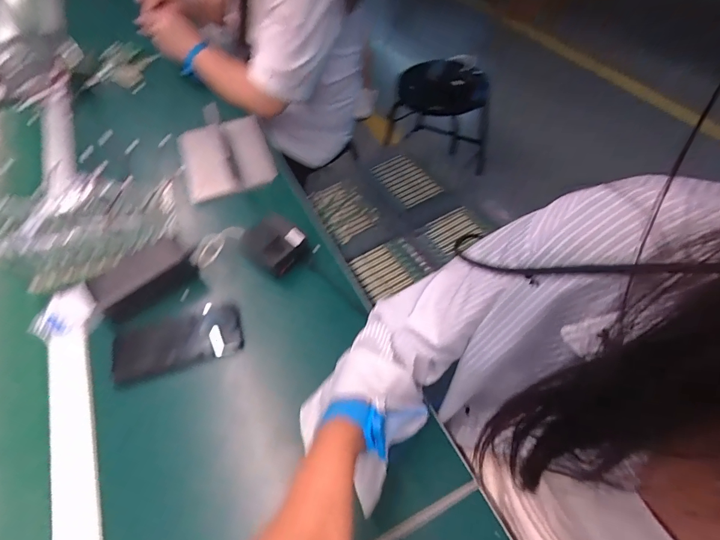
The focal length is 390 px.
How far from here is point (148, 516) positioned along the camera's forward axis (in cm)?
41.9

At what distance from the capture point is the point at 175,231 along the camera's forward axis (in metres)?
0.57

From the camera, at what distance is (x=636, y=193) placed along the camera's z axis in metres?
0.21

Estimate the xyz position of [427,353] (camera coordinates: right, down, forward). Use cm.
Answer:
(6.5, 8.0, 37.1)

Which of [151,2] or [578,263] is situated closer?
[578,263]

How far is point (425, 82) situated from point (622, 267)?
1.23 m

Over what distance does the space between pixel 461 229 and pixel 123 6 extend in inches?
53.41

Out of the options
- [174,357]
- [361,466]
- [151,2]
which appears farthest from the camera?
[151,2]

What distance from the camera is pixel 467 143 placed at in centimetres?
155.4

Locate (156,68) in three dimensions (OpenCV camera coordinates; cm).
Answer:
(-49.6, -48.9, 94.2)

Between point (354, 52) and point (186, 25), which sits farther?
point (354, 52)

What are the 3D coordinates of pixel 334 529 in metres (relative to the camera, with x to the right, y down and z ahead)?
(-0.015, 0.159, 0.237)

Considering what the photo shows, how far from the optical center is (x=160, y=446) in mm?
457

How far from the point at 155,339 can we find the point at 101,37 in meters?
1.44

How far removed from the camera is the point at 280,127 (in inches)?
37.10

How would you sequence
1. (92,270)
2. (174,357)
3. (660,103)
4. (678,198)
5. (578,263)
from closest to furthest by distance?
(678,198), (578,263), (174,357), (92,270), (660,103)

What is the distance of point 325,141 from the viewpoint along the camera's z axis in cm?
105.5

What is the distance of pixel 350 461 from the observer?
0.27 metres

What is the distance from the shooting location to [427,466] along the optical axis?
39.8cm

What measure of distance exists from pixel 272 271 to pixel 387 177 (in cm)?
64.2

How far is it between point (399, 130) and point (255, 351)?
1328 millimetres

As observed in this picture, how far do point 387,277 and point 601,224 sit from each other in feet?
2.12

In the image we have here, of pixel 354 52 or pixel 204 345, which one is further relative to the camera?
pixel 354 52
